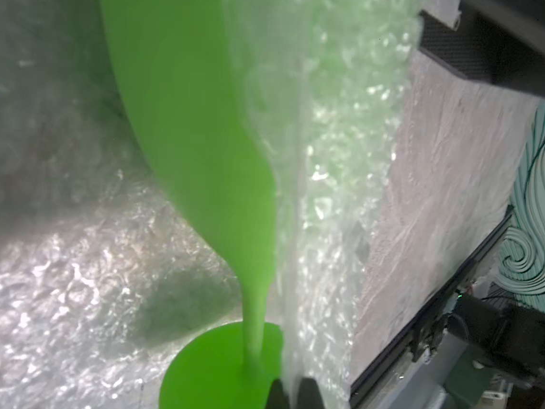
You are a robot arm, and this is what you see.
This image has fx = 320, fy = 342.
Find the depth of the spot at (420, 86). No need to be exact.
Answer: 0.23 meters.
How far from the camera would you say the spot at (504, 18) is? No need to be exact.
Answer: 0.06 meters.
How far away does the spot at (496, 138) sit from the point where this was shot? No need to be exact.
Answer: 0.40 meters.
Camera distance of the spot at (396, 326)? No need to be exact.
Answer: 0.36 meters.
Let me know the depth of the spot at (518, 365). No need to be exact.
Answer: 0.37 meters.
